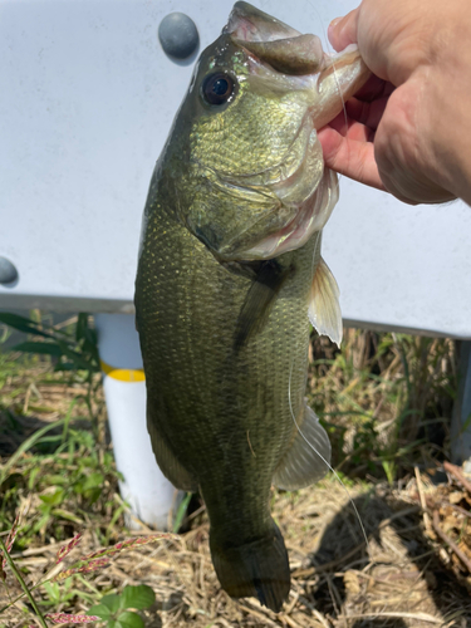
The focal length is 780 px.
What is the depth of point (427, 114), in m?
0.71
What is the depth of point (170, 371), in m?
0.87
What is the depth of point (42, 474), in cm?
138.9
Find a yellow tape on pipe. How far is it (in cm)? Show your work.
Position in the image: (123, 373)
Edges: (102, 368), (145, 377)
Span in the image = √((145 - 102)² + (377 - 368)²) = 44 px
Real span ≈ 6.5 cm
Depth = focal length × real span / span in the image = 780 × 6.5 / 44 = 115.2 cm
